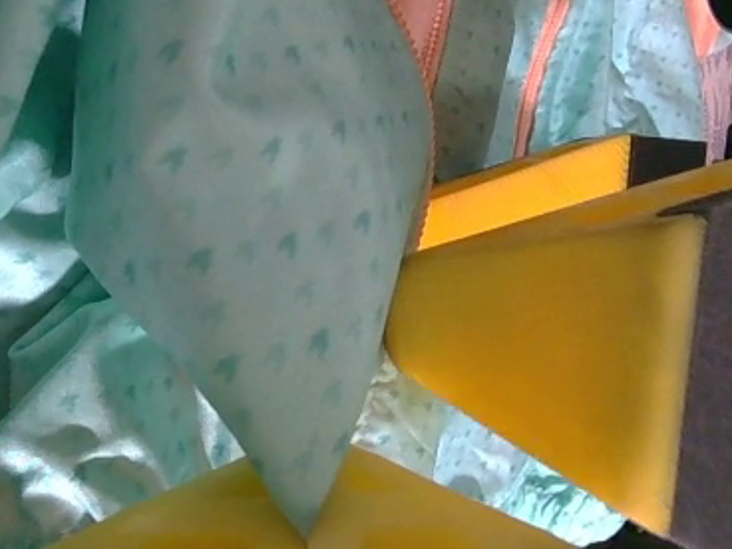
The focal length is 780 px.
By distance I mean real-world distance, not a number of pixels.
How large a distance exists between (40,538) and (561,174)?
0.376 ft

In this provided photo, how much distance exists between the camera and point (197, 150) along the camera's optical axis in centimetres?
7.4

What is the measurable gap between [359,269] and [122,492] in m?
0.06

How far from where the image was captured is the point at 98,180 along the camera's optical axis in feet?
0.26

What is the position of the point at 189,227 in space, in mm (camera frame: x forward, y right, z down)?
(75, -17, -5)

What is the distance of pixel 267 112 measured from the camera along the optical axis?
0.255 feet

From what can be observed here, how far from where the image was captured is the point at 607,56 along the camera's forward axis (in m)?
0.27

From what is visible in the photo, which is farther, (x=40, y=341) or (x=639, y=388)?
(x=40, y=341)

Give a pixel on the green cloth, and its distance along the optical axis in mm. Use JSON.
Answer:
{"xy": [231, 162], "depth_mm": 75}

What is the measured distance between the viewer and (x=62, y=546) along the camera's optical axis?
0.07 metres

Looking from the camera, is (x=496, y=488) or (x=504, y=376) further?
(x=496, y=488)

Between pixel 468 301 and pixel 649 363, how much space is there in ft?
0.07

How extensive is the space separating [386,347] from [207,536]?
0.04m

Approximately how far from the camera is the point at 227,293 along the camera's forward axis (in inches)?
3.00

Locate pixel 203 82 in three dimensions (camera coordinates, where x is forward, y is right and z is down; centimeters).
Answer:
(7.3, -1.6, -1.9)

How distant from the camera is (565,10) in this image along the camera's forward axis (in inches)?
9.79

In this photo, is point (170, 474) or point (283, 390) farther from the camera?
point (170, 474)

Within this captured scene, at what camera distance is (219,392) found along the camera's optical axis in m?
0.08
